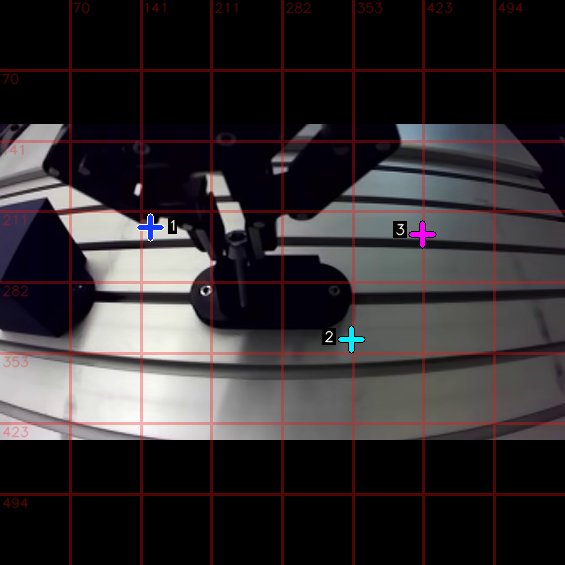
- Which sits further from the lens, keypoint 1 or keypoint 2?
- keypoint 1
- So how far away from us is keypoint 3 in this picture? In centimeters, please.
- approx. 24.9 cm
